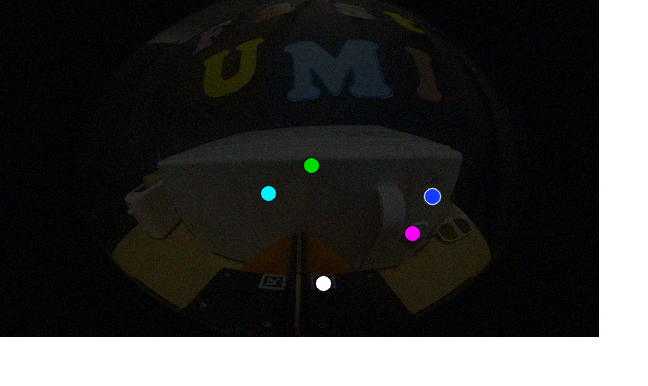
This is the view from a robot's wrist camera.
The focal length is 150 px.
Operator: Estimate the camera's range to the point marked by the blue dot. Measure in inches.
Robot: It's about 4.3 inches away.
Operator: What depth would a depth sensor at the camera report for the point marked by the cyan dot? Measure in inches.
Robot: I'd estimate 5.1 inches.
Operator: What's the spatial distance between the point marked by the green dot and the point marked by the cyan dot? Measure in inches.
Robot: Looks like 1.9 inches.
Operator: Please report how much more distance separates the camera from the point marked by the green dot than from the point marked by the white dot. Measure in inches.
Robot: I'd say 2.0 inches.
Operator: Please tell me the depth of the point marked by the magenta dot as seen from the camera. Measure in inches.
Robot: It's 5.2 inches away.
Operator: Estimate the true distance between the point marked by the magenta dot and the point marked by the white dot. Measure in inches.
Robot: About 5.3 inches.
